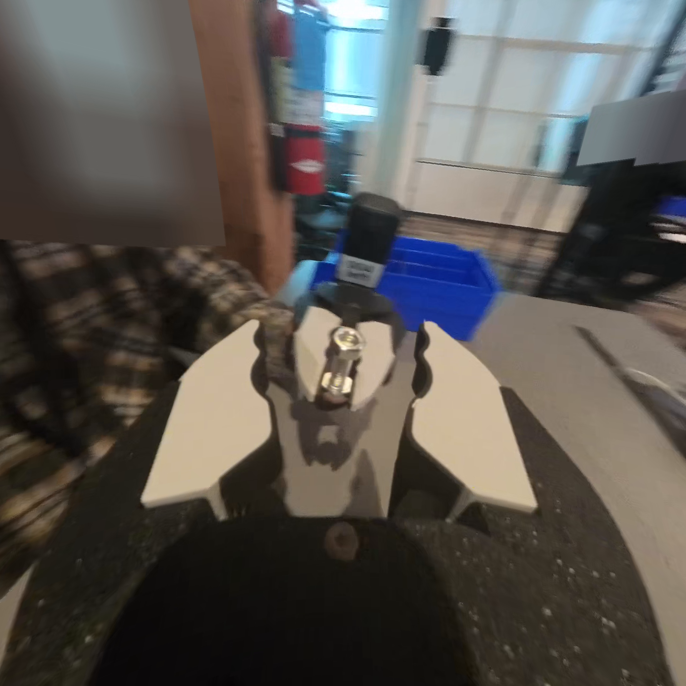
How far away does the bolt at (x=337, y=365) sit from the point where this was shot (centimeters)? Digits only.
15.8
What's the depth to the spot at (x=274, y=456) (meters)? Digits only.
0.075
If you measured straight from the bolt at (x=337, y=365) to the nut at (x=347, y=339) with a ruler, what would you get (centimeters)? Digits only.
1.6
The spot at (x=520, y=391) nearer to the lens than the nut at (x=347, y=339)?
no
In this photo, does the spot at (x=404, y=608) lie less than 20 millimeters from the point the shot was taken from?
no
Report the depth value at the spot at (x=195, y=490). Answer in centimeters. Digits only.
6.0
